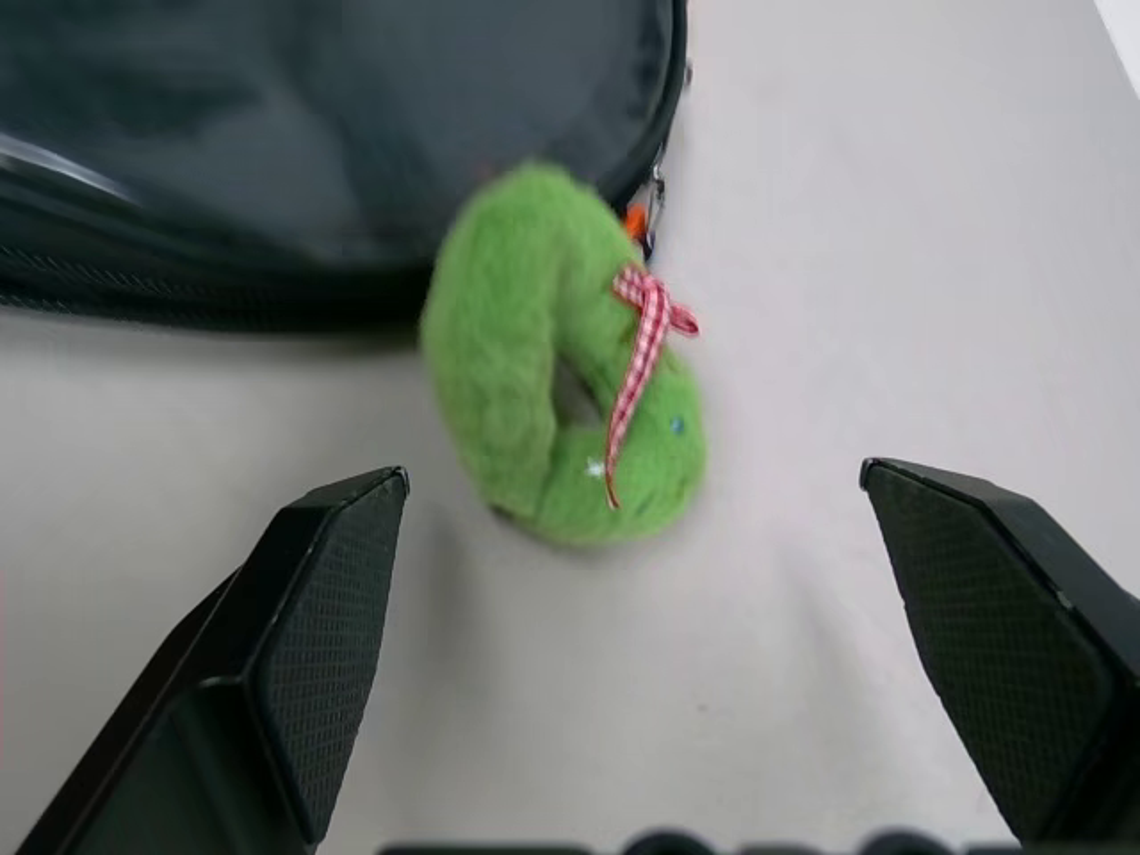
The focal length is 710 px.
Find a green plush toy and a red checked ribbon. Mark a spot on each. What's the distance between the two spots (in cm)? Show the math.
Green plush toy: at (540, 285), depth ≈ 12.4 cm
Red checked ribbon: at (643, 293), depth ≈ 14.0 cm
Gap across the image ≈ 2.0 cm
Depth gap = 14.0 - 12.4 = 1.6 cm
Distance = sqrt(gap across the image^2 + depth gap^2) = sqrt(2.0^2 + 1.6^2) = 2.6 cm
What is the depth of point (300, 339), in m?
0.13
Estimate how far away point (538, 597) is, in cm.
14.4
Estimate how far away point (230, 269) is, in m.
0.12
